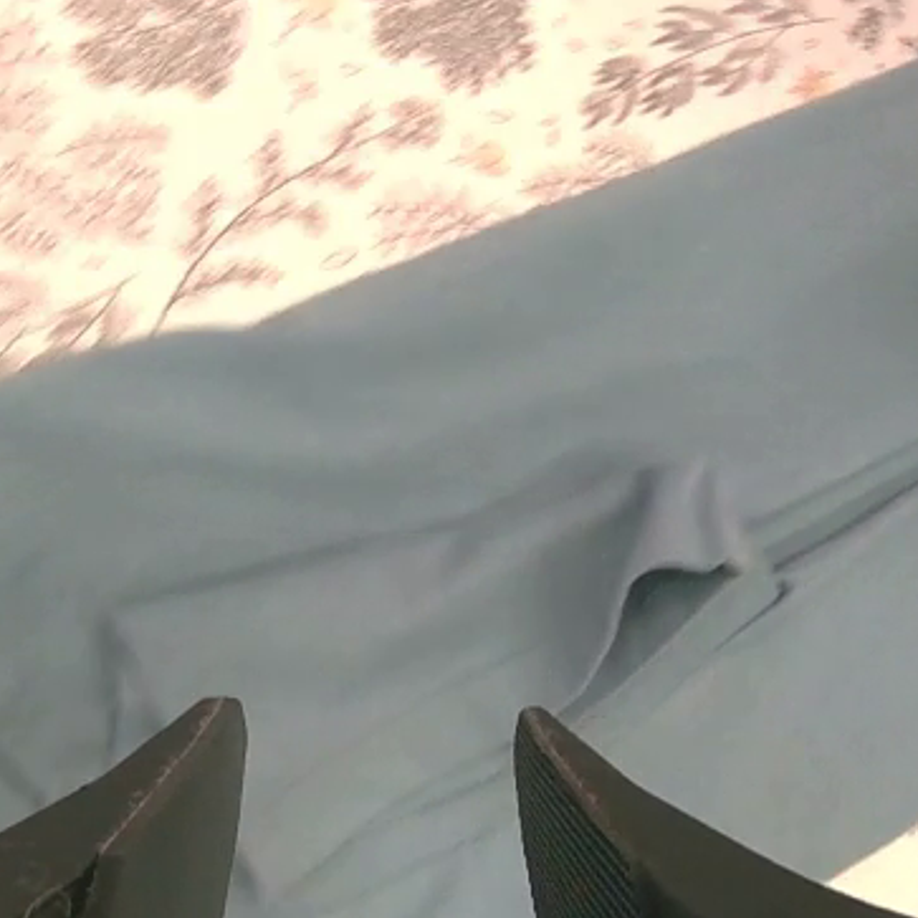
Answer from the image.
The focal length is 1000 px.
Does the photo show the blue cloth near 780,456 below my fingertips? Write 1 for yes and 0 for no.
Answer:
0.
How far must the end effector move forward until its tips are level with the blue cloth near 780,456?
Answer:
Roughly 0.181 m.
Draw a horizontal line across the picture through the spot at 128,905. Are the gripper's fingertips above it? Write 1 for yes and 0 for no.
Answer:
1.
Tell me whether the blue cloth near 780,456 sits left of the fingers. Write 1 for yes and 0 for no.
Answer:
0
